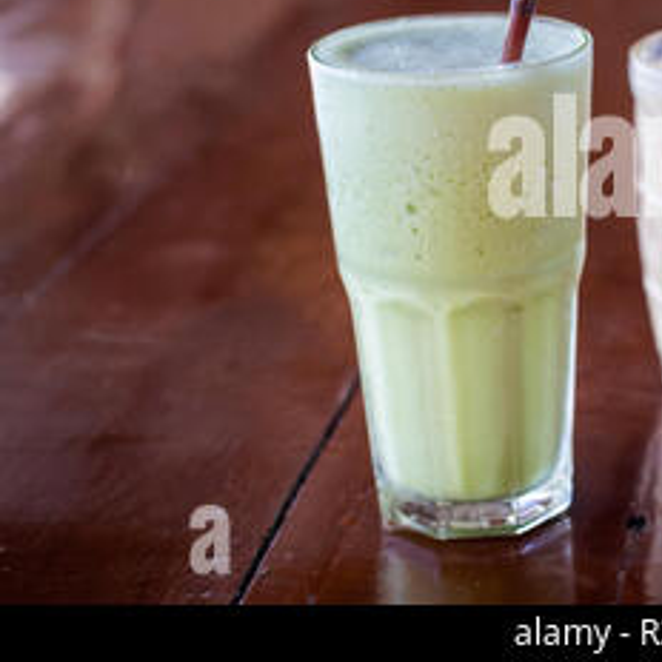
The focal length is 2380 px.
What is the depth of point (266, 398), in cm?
81.7
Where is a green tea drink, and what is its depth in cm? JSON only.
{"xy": [457, 261], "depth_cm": 72.6}
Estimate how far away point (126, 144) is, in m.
1.10
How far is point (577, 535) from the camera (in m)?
0.73
